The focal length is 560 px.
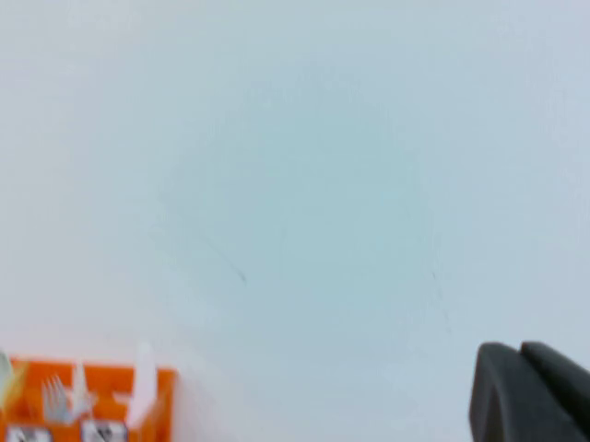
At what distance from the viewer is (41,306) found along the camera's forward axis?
0.61 m

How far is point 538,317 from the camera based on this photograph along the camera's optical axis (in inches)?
23.36

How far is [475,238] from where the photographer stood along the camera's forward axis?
0.58m

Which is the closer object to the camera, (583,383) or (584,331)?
(583,383)

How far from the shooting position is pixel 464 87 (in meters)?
0.56

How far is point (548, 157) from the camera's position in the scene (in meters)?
0.56

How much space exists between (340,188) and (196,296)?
19.1cm

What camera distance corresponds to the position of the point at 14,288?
0.61 m

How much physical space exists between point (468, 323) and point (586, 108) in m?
0.25

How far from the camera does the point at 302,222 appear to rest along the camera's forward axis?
0.58 m

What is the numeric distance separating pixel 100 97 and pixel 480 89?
378 mm

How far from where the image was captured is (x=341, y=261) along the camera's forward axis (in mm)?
589

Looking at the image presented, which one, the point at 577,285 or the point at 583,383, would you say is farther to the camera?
the point at 577,285

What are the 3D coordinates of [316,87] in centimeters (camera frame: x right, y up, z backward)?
(2.3, 14.6, -55.7)

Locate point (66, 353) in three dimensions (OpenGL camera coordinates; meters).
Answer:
(-0.248, -0.132, -0.619)

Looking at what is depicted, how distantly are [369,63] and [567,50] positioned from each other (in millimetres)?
192
